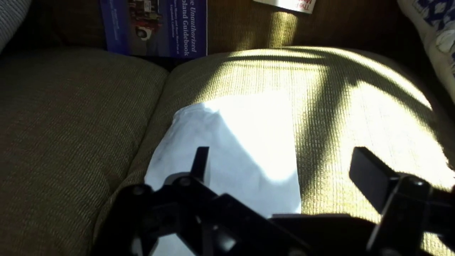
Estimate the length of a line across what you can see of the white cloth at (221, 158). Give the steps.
Actual span ≈ 17.9 cm
Edge pixels: (149, 165), (295, 152)
Span in the image = √((295 - 149)² + (165 - 152)²) = 147 px
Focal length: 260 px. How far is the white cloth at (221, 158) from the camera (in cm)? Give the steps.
Distance = focal length × actual span / span in the image = 260 × 17.9 / 147 = 31.7 cm
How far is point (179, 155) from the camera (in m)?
0.321
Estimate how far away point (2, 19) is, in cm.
44.2
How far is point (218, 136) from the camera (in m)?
0.329
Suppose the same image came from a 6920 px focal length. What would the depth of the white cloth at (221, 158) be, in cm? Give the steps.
Distance = focal length × actual span / span in the image = 6920 × 17.9 / 147 = 842.6 cm
